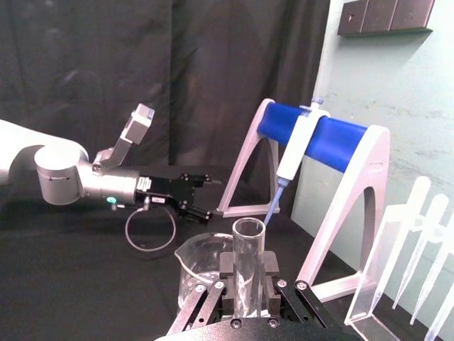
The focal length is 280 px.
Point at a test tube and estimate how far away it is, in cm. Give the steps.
Position in the image: (248, 229)
Edges: (233, 267), (263, 267)
Size in pixels = 263 − 233 = 30 px
True size ≈ 1.5 cm
Distance from the camera = focal length × true size ÷ size in pixels = 280 × 1.5 ÷ 30 = 14.0 cm
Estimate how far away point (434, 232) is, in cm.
30.3
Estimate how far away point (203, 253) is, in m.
0.351
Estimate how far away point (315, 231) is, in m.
1.020
